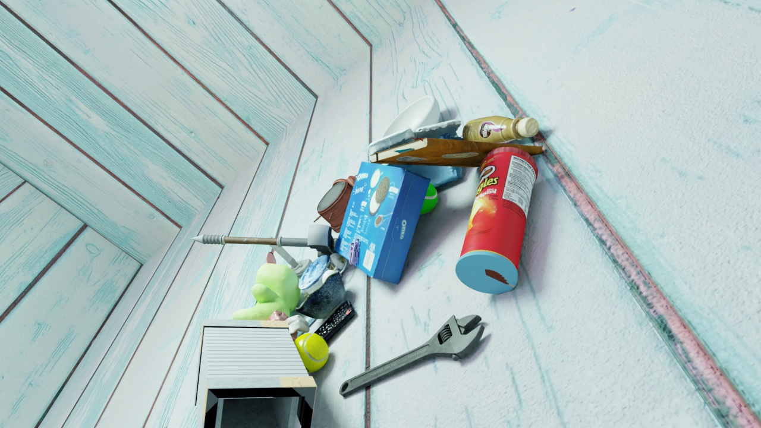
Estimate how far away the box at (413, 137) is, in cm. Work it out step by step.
Edges: (368, 147), (460, 125)
Physical span across the line of sight ≈ 19.3 cm
Span in pixels = √((460 - 368)² + (147 - 125)²) = 95 px
Focal length ≈ 550 px
Depth = focal length × physical span / span in pixels = 550 × 19.3 / 95 = 111.7 cm
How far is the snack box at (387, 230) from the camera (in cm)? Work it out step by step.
Edges: (400, 167), (366, 275)
Physical span across the line of sight ≈ 21.3 cm
Span in pixels = √((400 - 366)² + (275 - 167)²) = 113 px
Depth = focal length × physical span / span in pixels = 550 × 21.3 / 113 = 103.7 cm
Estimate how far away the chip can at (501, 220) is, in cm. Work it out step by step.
Edges: (512, 146), (482, 292)
Physical span across the line of sight ≈ 21.2 cm
Span in pixels = √((512 - 482)² + (292 - 146)²) = 149 px
Depth = focal length × physical span / span in pixels = 550 × 21.2 / 149 = 78.3 cm
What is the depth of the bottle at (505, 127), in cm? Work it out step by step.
Edges: (462, 129), (539, 129)
Physical span across the line of sight ≈ 13.8 cm
Span in pixels = 539 - 462 = 77 px
Depth = focal length × physical span / span in pixels = 550 × 13.8 / 77 = 98.6 cm
